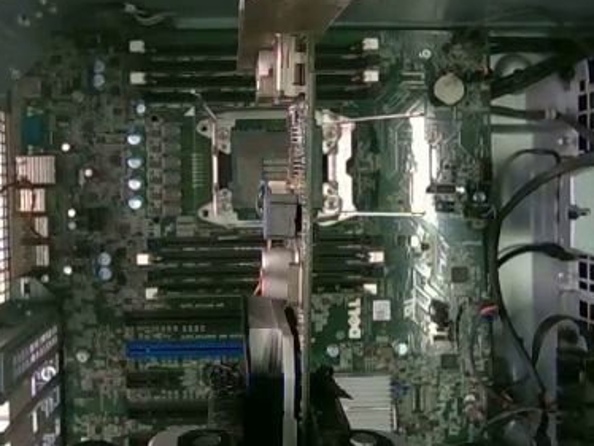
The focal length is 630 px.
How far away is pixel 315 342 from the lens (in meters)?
0.42

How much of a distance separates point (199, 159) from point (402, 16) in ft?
0.51

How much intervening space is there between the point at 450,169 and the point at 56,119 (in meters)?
0.26

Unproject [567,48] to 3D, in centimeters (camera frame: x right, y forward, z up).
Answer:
(18.2, 43.3, 11.8)

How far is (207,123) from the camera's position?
40.2cm

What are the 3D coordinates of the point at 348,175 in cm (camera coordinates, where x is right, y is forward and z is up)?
(3.2, 40.4, 3.1)

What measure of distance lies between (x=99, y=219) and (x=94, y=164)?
37 mm

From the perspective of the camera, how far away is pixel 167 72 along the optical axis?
0.40 meters

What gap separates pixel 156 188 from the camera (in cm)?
40.1

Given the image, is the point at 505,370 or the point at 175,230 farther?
the point at 505,370

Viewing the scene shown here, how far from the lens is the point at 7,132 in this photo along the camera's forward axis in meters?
0.35

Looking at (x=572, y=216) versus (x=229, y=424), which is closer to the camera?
(x=229, y=424)

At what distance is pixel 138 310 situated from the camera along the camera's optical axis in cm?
40.4

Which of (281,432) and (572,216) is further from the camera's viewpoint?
(572,216)

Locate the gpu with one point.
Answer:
(289,275)

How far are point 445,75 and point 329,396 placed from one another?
31.9 cm

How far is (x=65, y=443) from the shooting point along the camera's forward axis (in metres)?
0.41

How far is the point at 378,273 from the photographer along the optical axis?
0.41 metres
